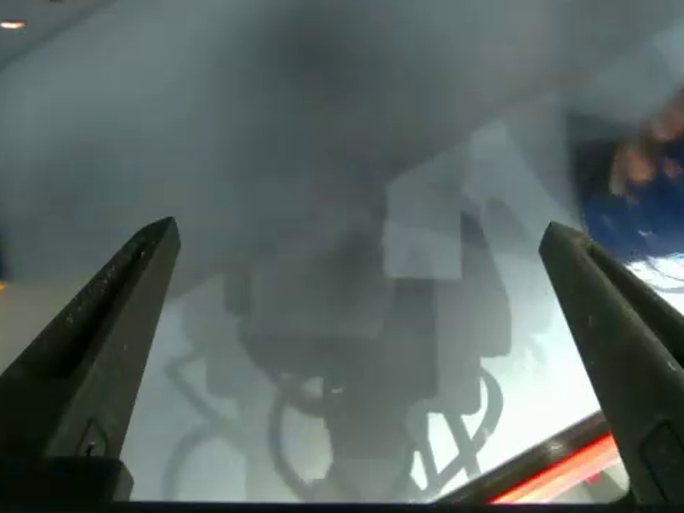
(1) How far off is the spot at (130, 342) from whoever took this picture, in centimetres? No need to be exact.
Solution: 9 centimetres or so.
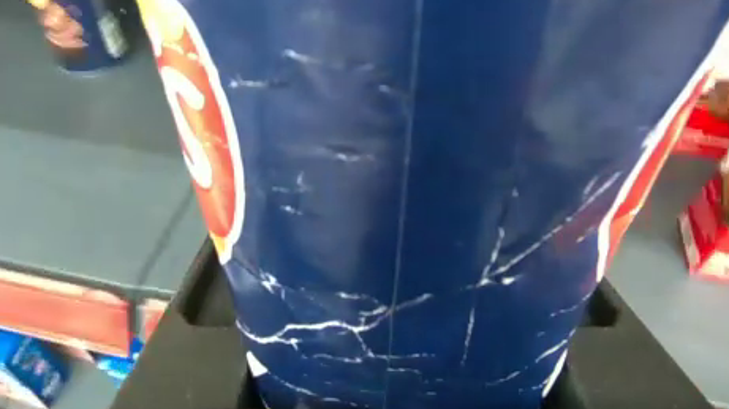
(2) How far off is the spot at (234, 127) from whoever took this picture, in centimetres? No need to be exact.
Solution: 5 centimetres or so.
